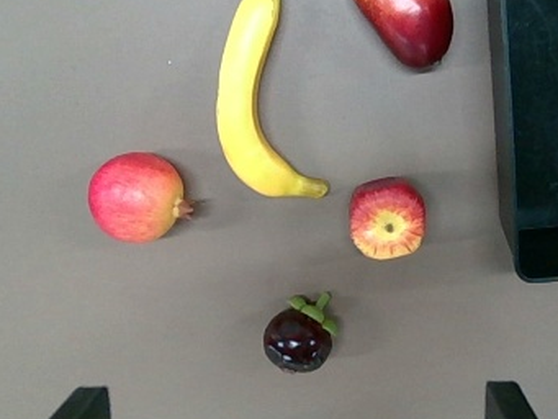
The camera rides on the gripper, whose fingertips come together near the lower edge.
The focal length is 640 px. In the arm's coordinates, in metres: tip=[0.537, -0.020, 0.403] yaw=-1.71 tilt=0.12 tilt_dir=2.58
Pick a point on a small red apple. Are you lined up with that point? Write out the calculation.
Small red apple: pixel (387, 208)
Going straight down, the gripper lands at: (352, 139)
Error right in the image ≈ 0.029 m
Error up in the image ≈ -0.047 m
Image right, in the arm's axes = (cos(yaw), sin(yaw)) = (cos(-1.71), sin(-1.71)) = (-0.139, -0.990)
Image up, in the arm's axes = (-sin(yaw), cos(yaw)) = (0.990, -0.139)
Move = error right × image right + error up × image up = 0.029 × (-0.139, -0.990) + (-0.047) × (0.990, -0.139) = (-0.051, -0.022) m
Goal = tip + move = (0.537, -0.020) + (-0.051, -0.022) = (0.486, -0.042) m
Distance to move = √((-0.051)² + (-0.022)²) = 0.056 m
Lined up (within 0.02 m)? 0.056 ≥ 0.02, so no
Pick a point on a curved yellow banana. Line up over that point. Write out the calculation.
Curved yellow banana: pixel (251, 156)
Going straight down, the gripper lands at: (352, 139)
Error right in the image ≈ -0.085 m
Error up in the image ≈ -0.007 m
Image right, in the arm's axes = (cos(yaw), sin(yaw)) = (cos(-1.71), sin(-1.71)) = (-0.139, -0.990)
Image up, in the arm's axes = (-sin(yaw), cos(yaw)) = (0.990, -0.139)
Move = error right × image right + error up × image up = -0.085 × (-0.139, -0.990) + (-0.007) × (0.990, -0.139) = (0.005, 0.085) m
Goal = tip + move = (0.537, -0.020) + (0.005, 0.085) = (0.542, 0.065) m
Distance to move = √(0.005² + 0.085²) = 0.085 m
Already lined up (within 0.02 m)? 0.085 ≥ 0.02, so no
